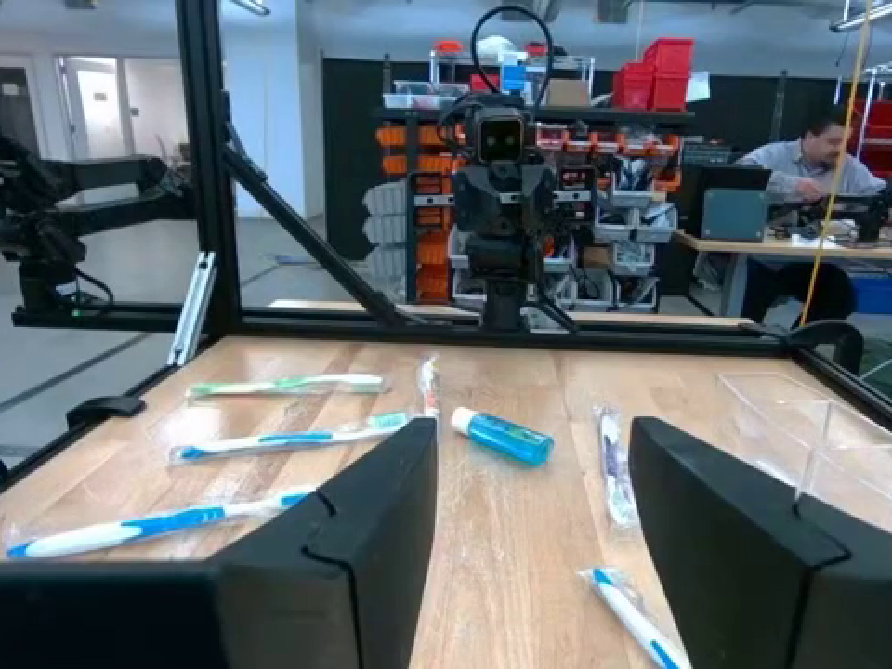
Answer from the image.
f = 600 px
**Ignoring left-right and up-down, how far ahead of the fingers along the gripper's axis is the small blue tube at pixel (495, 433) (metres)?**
0.349 m along the approach axis.

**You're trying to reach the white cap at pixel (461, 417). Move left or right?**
Hmm, left.

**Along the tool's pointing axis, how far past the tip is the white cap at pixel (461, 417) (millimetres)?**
384 mm from the fingertips.

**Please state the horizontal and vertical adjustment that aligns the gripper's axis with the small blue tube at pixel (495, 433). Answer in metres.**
It's 0.006 m to the right and 0.197 m down in the gripper's frame.

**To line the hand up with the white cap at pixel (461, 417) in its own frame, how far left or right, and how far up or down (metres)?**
Aligning the claw with the white cap at pixel (461, 417) in the gripper frame takes 0.023 m to the left and 0.200 m down.

